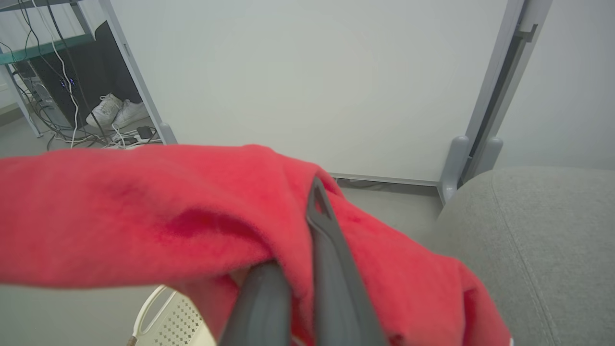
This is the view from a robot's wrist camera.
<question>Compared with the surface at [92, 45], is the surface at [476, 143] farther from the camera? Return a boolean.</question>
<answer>False</answer>
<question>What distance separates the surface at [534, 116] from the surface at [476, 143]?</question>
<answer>5.4 inches.</answer>
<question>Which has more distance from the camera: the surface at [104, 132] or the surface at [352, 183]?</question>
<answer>The surface at [104, 132].</answer>
